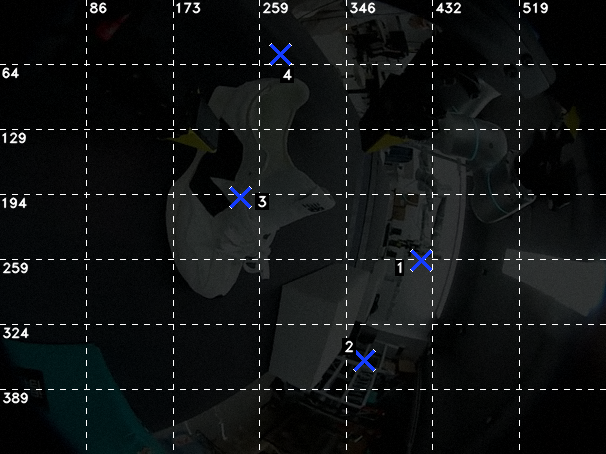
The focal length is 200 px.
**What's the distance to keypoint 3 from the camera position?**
0.18 m

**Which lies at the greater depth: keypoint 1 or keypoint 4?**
keypoint 1

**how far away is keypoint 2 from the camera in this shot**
3.31 m

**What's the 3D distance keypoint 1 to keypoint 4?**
4.59 m

